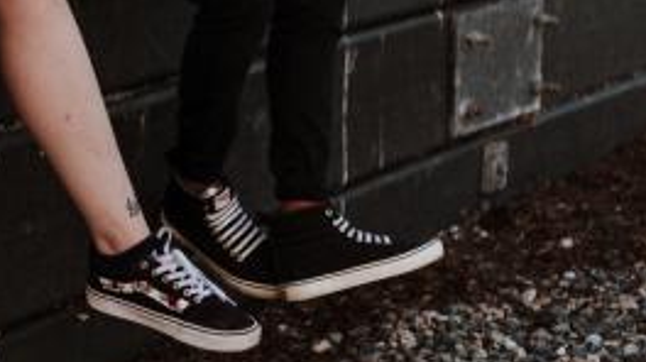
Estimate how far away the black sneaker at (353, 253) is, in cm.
408.2
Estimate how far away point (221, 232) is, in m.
4.137
